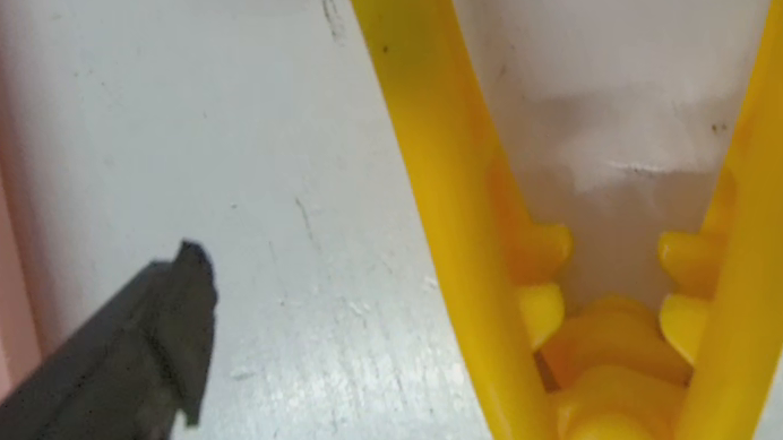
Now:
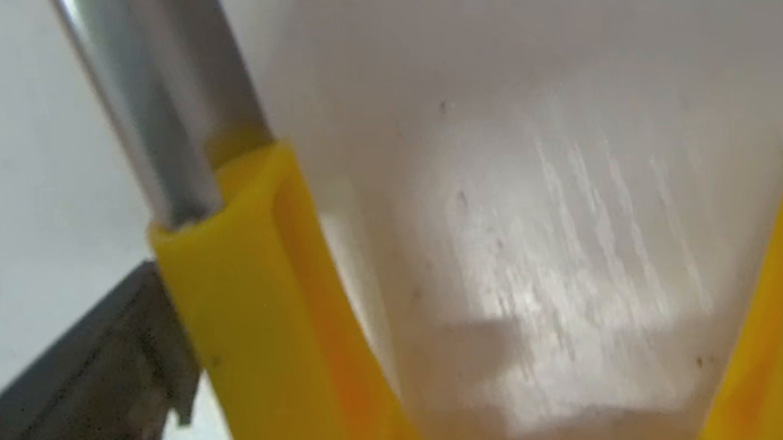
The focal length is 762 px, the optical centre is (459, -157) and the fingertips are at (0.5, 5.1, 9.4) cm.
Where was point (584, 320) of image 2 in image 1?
[628, 96]
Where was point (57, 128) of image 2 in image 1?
out of view
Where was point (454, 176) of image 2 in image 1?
out of view
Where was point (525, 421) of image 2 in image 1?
[588, 179]
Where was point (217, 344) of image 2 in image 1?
[384, 37]
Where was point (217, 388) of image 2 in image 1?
[380, 70]
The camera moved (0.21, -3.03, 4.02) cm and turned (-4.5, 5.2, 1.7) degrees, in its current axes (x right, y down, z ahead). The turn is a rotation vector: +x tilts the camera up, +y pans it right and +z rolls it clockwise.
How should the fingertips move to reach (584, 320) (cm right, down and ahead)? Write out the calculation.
Same point in image 1: (628, 96)
Lens distortion: small
With the camera's turn undone = (628, 96) rotated by (4.5, -5.2, -1.7) degrees = (560, 24)
Disparity in y = 24 − 320 = -296 px
Pixels from centre = 24 − (-157) = 181 px
Depth = (focal length × move down − pixels from centre × move ahead) ÷ disparity = (762 × (-3.03) − 181 × 4.02) ÷ (-296) = (-2308.86 − 727.62) ÷ (-296) = -3036.48 ÷ (-296) = 10.3 cm
Right of the camera ≈ 1.7 cm
Down from the camera ≈ 6.0 cm
From the fingertips = (right, down, depth) − fingertips = (1.7, 6.0, 10.3) − (0.5, 5.1, 9.4) = (1.2, 0.9, 0.9) cm
If I closed now, would that point be between the fingertips? maybe
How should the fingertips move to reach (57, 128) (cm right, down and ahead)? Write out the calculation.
Same point in image 1: out of view, so can't triangulate
Estimated depth ≈ 10.9 cm
Right of the camera ≈ -5.8 cm
Down from the camera ≈ 3.8 cm
From the fingertips = (right, down, depth) − fingertips = (-5.8, 3.8, 10.9) − (0.5, 5.1, 9.4) = (-6.3, -1.3, 1.5) cm
If I closed now, would that point be between the fingertips? no
